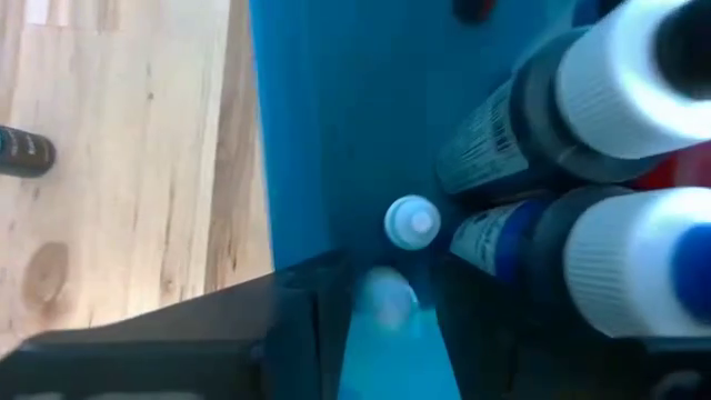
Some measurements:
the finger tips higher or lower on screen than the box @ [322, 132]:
lower
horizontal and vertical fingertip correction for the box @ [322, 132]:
2.7 cm to the left / 2.9 cm up
